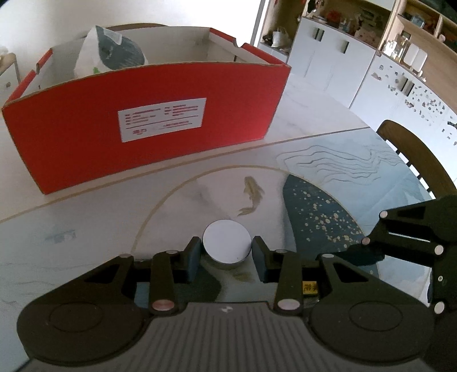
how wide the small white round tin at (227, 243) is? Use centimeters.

about 3.9 cm

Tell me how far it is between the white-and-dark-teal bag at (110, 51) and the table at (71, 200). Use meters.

about 0.161 m

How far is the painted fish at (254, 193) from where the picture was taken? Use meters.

about 0.221 m

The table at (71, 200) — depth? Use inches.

about 6.8 in

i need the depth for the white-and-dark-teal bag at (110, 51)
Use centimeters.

about 16.8 cm

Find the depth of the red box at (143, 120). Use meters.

about 0.170 m

